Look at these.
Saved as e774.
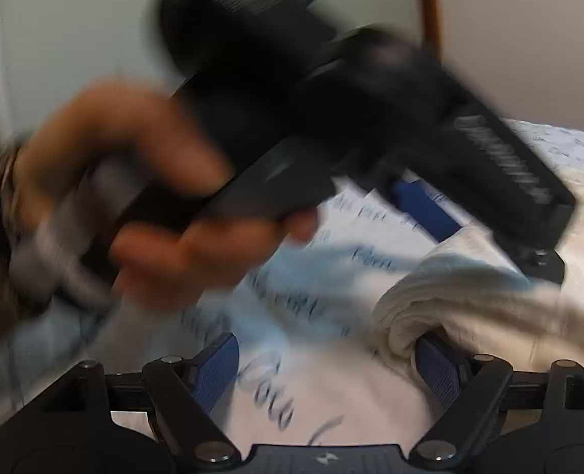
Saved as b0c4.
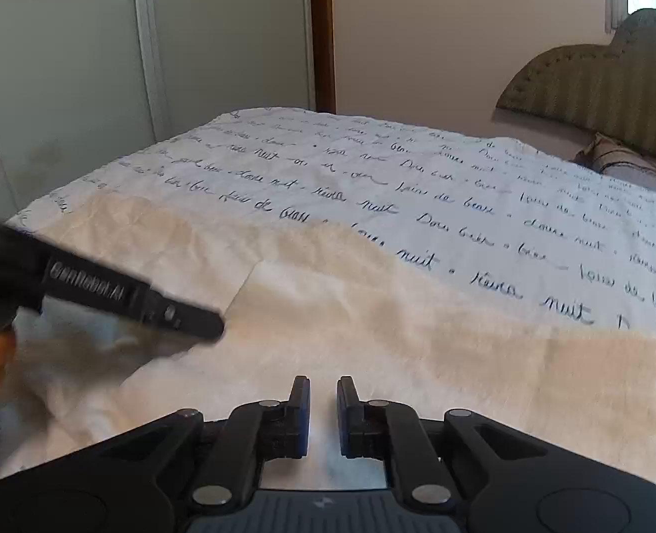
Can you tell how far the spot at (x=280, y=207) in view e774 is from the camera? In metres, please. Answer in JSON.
{"value_m": 0.127}
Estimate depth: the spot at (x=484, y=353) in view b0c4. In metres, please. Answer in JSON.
{"value_m": 0.173}
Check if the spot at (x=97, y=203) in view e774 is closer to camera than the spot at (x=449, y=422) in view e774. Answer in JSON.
{"value": false}
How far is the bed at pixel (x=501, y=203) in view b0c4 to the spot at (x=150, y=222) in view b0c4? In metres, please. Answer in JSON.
{"value_m": 0.367}
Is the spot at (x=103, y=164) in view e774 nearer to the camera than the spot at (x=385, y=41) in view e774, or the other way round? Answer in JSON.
{"value": "spot at (x=385, y=41) in view e774"}
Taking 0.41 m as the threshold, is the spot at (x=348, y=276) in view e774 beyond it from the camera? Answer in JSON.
{"value": false}
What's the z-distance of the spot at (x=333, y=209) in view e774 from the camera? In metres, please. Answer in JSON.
{"value_m": 0.340}
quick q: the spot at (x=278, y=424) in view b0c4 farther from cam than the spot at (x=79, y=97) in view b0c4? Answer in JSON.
{"value": false}
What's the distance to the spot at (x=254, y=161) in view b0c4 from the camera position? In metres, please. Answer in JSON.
{"value_m": 0.491}
